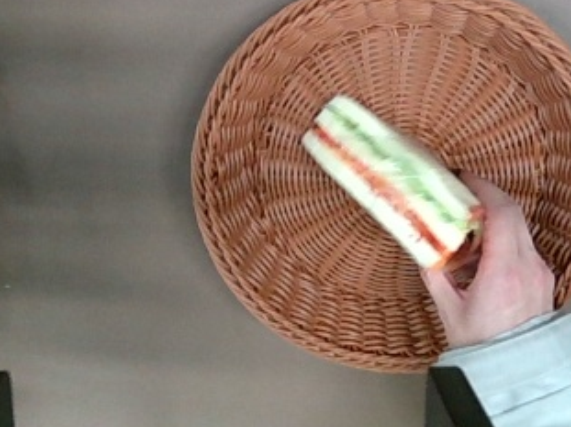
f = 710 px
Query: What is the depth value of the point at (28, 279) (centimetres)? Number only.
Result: 63.0
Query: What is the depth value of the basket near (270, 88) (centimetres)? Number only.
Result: 51.8
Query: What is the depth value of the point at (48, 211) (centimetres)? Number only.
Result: 60.3
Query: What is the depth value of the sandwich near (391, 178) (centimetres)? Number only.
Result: 46.3
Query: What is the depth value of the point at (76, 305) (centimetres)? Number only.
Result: 63.4
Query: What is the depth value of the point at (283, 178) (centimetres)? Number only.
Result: 55.2
